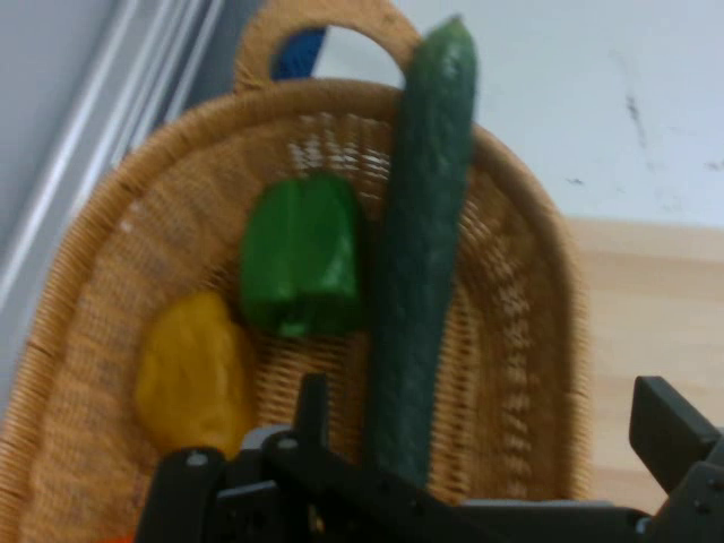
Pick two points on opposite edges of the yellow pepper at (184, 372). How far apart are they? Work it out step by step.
True size ≈ 5.5 cm
Opposite edges: (137, 372), (250, 372)
Size in pixels = 250 − 137 = 113 px
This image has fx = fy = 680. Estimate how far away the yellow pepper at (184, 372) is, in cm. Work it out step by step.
Depth = focal length × true size ÷ size in pixels = 680 × 5.5 ÷ 113 = 33.1 cm
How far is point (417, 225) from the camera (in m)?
0.310
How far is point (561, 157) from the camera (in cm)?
43.5
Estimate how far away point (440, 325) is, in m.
0.313
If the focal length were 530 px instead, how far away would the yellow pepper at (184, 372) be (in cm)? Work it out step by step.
Depth = focal length × true size ÷ size in pixels = 530 × 5.5 ÷ 113 = 25.8 cm
